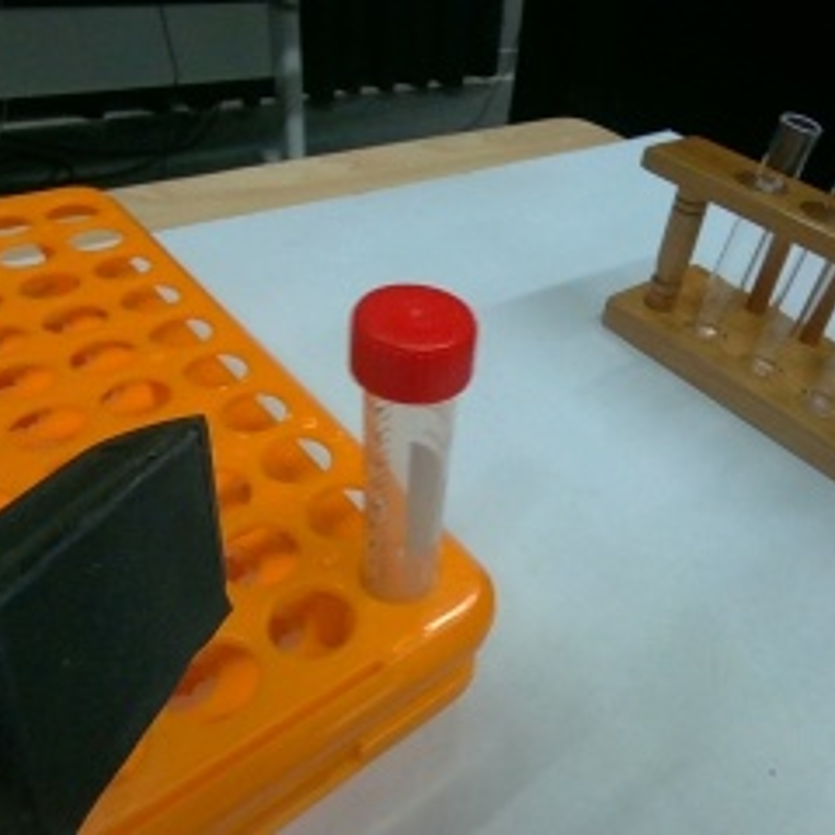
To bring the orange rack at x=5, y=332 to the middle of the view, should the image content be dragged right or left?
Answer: right
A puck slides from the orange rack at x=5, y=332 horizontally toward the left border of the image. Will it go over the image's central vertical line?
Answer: no
